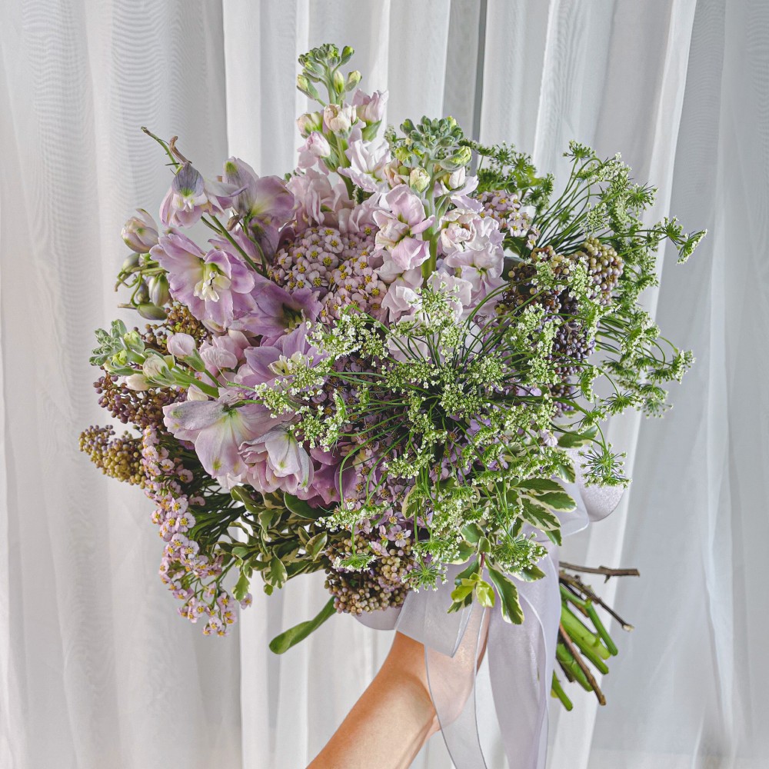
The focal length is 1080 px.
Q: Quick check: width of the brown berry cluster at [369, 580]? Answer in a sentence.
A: It measures about 52 millimetres.
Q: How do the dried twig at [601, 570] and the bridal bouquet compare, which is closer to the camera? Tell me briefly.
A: Should be the bridal bouquet.
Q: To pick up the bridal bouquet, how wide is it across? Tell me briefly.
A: 374 millimetres
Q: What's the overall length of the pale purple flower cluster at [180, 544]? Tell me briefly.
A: Best guess, 127 millimetres.
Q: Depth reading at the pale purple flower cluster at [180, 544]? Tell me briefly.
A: 616 millimetres.
